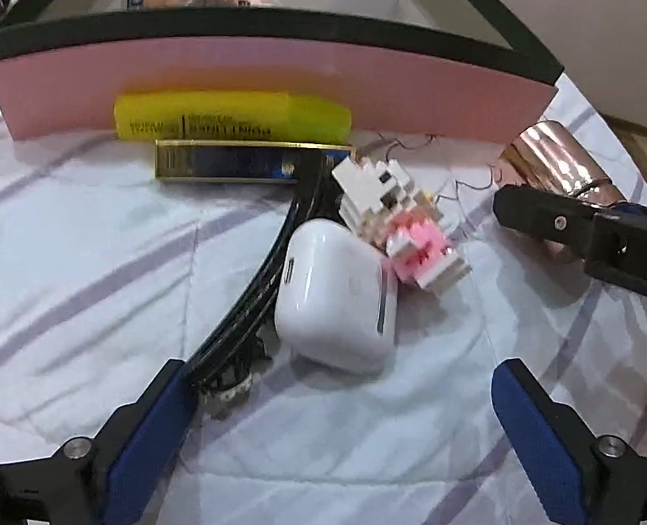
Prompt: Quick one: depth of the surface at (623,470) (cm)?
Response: Approximately 5.4 cm.

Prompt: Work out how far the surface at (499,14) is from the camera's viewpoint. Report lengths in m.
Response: I'd say 0.209 m.

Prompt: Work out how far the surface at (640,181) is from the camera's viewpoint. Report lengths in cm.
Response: About 23.7 cm.

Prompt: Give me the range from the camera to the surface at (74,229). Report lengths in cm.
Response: Maybe 13.0 cm.

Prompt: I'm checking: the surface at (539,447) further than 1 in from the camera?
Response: Yes

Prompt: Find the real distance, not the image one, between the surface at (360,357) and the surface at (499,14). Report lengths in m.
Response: Somewhere around 0.236 m.

